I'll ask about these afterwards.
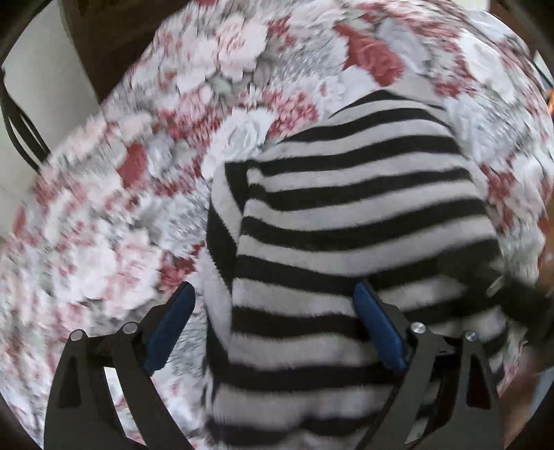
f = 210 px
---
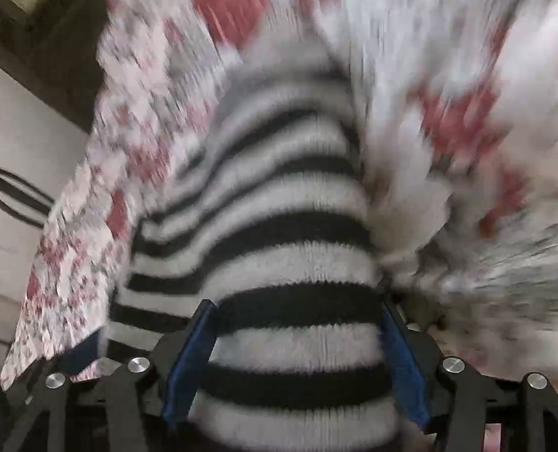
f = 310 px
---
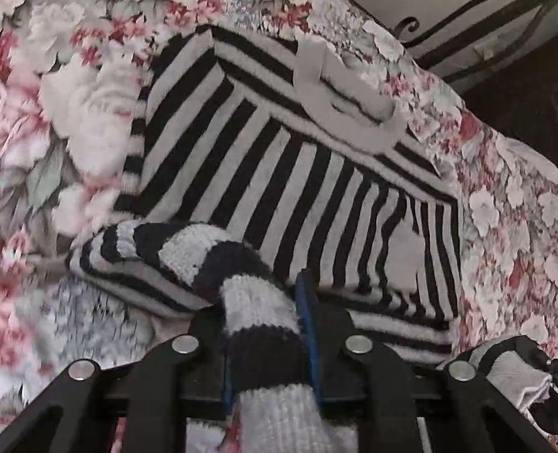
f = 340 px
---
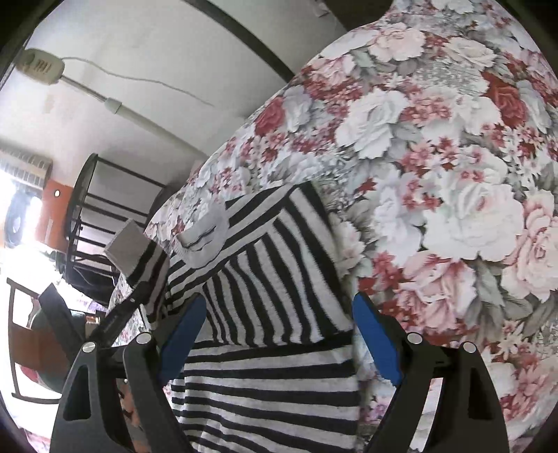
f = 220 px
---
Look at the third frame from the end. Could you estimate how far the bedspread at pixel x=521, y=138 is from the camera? 7.7 cm
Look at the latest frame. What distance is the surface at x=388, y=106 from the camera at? 18.6 cm
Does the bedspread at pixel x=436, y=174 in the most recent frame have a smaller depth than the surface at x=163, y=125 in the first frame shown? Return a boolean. True
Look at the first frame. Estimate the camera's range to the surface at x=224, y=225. 13.1 cm
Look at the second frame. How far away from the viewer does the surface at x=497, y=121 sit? 8.2 cm
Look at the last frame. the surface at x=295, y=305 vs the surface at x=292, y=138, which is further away The surface at x=292, y=138
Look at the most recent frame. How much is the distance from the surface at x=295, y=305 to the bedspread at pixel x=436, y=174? 18.9 cm
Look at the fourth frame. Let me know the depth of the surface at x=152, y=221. 52.6 cm
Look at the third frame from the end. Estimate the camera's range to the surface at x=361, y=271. 10.2 cm
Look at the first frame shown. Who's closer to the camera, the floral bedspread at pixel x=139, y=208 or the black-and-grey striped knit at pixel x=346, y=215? The black-and-grey striped knit
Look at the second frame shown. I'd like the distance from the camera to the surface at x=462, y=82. 8.8 cm
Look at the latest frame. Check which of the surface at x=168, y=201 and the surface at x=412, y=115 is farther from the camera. The surface at x=168, y=201
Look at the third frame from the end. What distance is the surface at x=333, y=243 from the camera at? 10.3 cm
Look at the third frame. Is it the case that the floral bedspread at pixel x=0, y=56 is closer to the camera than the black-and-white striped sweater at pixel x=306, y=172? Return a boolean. True
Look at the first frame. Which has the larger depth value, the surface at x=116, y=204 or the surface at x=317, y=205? The surface at x=116, y=204
